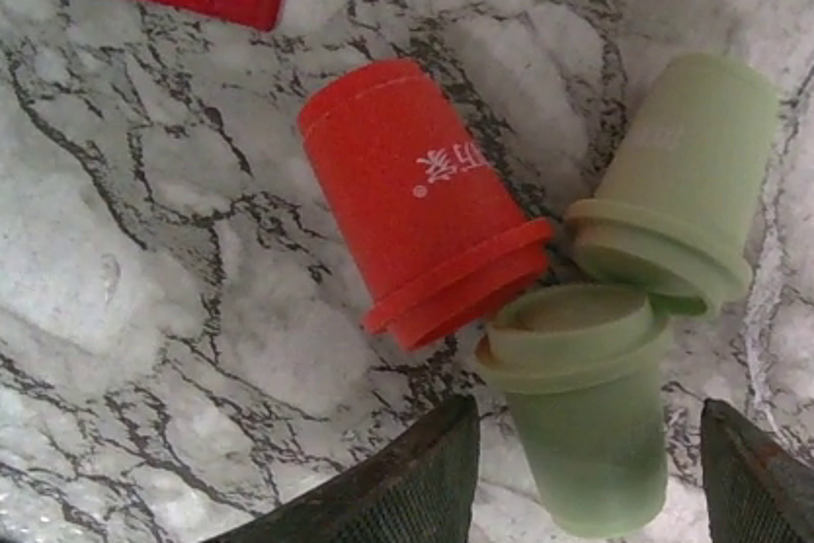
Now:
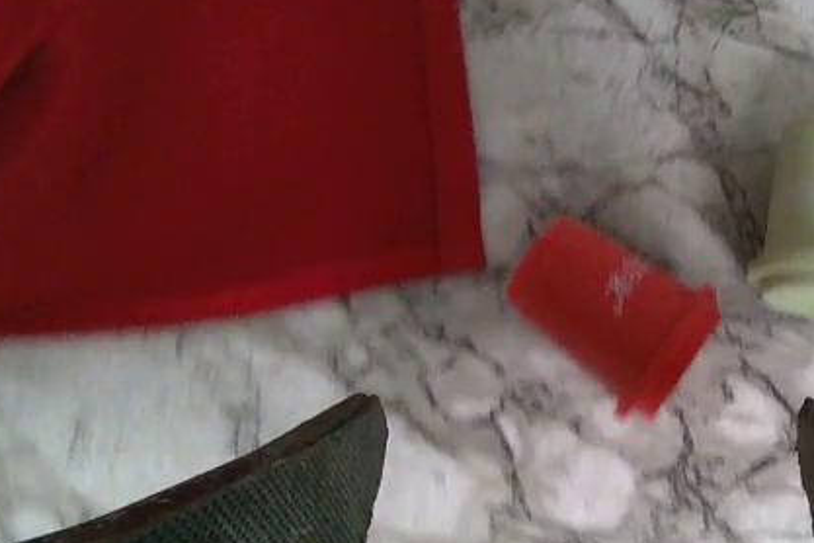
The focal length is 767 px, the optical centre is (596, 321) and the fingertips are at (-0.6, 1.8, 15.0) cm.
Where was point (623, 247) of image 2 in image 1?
[458, 82]
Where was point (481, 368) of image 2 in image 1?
[220, 153]
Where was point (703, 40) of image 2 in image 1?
out of view
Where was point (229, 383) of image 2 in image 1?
out of view
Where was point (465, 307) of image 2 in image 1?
[228, 65]
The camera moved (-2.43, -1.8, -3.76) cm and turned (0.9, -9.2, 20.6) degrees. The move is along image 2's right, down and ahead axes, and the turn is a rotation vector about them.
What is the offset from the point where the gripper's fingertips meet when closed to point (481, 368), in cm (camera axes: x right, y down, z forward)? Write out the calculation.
Same point in image 1: (220, 153)
Lens distortion: small
Corrected for the turn = (220, 153) rotated by (-0.9, 9.2, -20.6) degrees = (331, 288)
Disparity in x = 331 - 481 = -150 px
Pixels from centre = 331 - 596 = -265 px
Depth = (focal length · move right - pixels from centre · move ahead) / disparity = (767 · (-2.43) - (-265) · (-3.76)) / (-150) = (-1863.81 - 996.4) / (-150) = -2860.21 / (-150) = 19.1 cm
Right of the camera = (x - centre x) · depth / focal length = (481 - 596) · 19.1 / 767 = -2.9 cm
Down from the camera = (y - centre y) · depth / focal length = (368 - 321) · 19.1 / 767 = 1.2 cm
Offset = (right, down, depth) - fingertips = (-2.9, 1.2, 19.1) - (-0.6, 1.8, 15.0) = (-2.3, -0.6, 4.1) cm
If I closed now, would that point be between the fingertips? no
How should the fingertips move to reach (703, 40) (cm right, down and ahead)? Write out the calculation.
Same point in image 1: out of view, so can't triangulate
Estimated depth ≈ 19.2 cm
Right of the camera = (x - centre x) · depth / focal length = (703 - 596) · 19.2 / 767 = 2.7 cm
Down from the camera = (y - centre y) · depth / focal length = (40 - 321) · 19.2 / 767 = -7.0 cm
Offset = (right, down, depth) - fingertips = (2.7, -7.0, 19.2) - (-0.6, 1.8, 15.0) = (3.3, -8.8, 4.2) cm
If I closed now, would that point be between the fingertips? no
